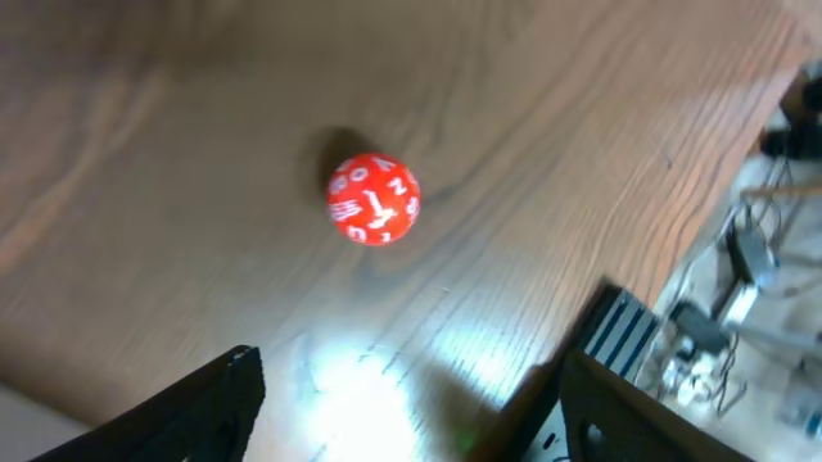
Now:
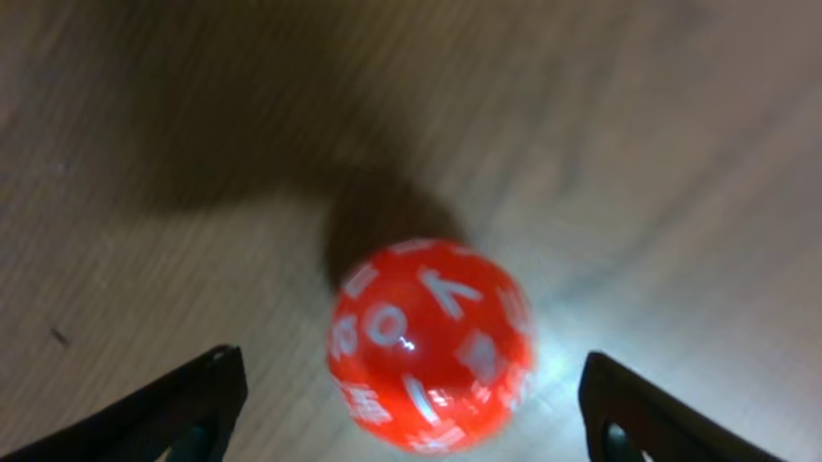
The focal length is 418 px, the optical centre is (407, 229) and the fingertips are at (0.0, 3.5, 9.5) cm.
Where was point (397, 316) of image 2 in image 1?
[363, 171]
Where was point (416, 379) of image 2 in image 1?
[371, 192]
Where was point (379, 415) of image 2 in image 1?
[355, 210]
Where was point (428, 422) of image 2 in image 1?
[376, 211]
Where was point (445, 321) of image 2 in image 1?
[382, 172]
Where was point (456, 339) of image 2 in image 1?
[387, 178]
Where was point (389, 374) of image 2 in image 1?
[360, 191]
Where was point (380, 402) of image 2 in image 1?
[356, 204]
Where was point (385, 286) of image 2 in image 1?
[357, 163]
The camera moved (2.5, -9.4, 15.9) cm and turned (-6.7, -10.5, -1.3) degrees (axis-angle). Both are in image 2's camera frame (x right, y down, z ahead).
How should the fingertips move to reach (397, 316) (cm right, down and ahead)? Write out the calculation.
In image 1: (363, 171)
Lens distortion: small
Corrected for the turn = (363, 171) rotated by (6.7, 10.5, 1.3) degrees = (442, 120)
Parallax in y = 120 − 316 = -196 px
Pixels from centre = 120 − 229 = -109 px
Depth = (focal length × move down − pixels from centre × move ahead) ÷ parallax = (418 × (-9.4) − (-109) × 15.9) ÷ (-196) = (-3929.2 − (-1733.1)) ÷ (-196) = -2196.1 ÷ (-196) = 11.2 cm
Right of the camera = (x − centre x) × depth ÷ focal length = (397 − 407) × 11.2 ÷ 418 = -0.3 cm
Down from the camera = (y − centre y) × depth ÷ focal length = (316 − 229) × 11.2 ÷ 418 = 2.3 cm
Offset = (right, down, depth) − fingertips = (-0.3, 2.3, 11.2) − (0.0, 3.5, 9.5) = (-0.3, -1.2, 1.7) cm
Between the fingers? no
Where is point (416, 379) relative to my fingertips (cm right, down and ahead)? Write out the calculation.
In image 1: (371, 192)
Lens distortion: small
Corrected for the turn = (371, 192) rotated by (6.7, 10.5, 1.3) degrees = (449, 142)
Parallax in y = 142 − 379 = -237 px
Pixels from centre = 142 − 229 = -87 px
Depth = (focal length × move down − pixels from centre × move ahead) ÷ parallax = (418 × (-9.4) − (-87) × 15.9) ÷ (-237) = (-3929.2 − (-1383.3)) ÷ (-237) = -2545.9 ÷ (-237) = 10.7 cm
Right of the camera = (x − centre x) × depth ÷ focal length = (416 − 407) × 10.7 ÷ 418 = 0.2 cm
Down from the camera = (y − centre y) × depth ÷ focal length = (379 − 229) × 10.7 ÷ 418 = 3.8 cm
Offset = (right, down, depth) − fingertips = (0.2, 3.8, 10.7) − (0.0, 3.5, 9.5) = (0.2, 0.3, 1.2) cm
Between the fingers? maybe
